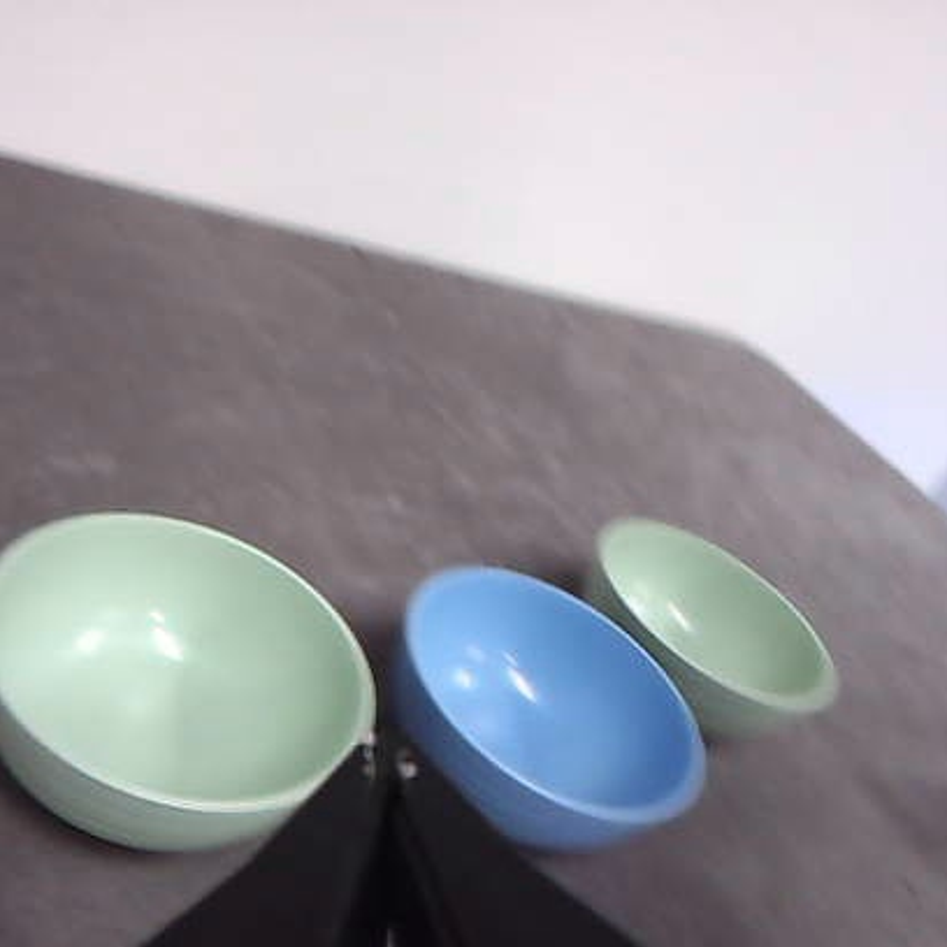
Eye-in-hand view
L/R of the blue bowl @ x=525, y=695 w.r.t. gripper ... Right.
forward gripper travel left to the blue bowl ... 32.3cm.
